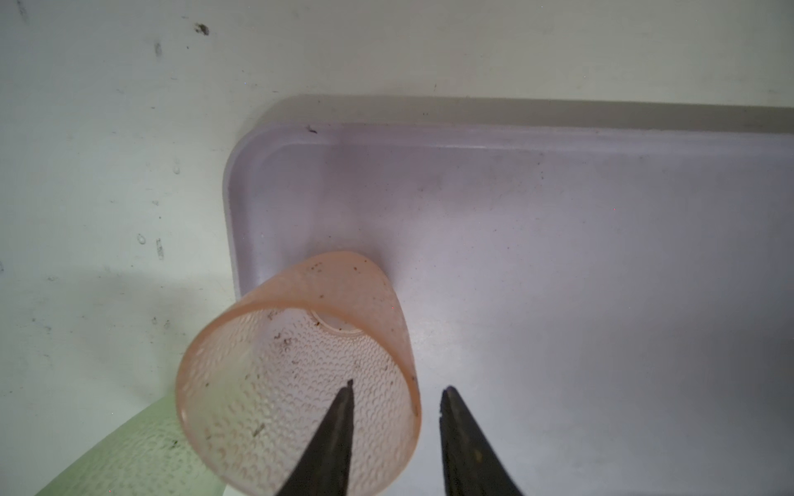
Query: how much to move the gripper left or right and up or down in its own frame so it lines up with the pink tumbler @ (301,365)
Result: left: 4.5 centimetres, then down: 2.4 centimetres
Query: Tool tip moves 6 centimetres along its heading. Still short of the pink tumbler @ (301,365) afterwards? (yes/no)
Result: no
